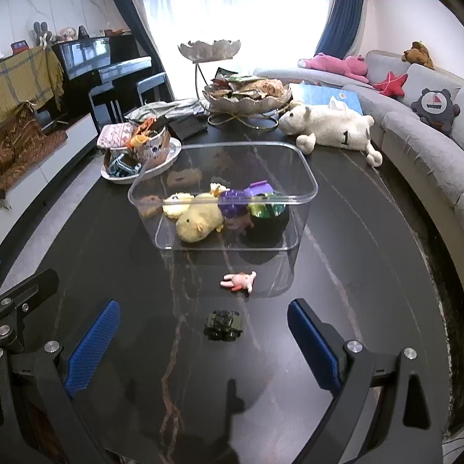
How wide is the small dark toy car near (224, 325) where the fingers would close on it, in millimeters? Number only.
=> 39
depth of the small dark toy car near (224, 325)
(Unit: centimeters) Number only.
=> 21.6
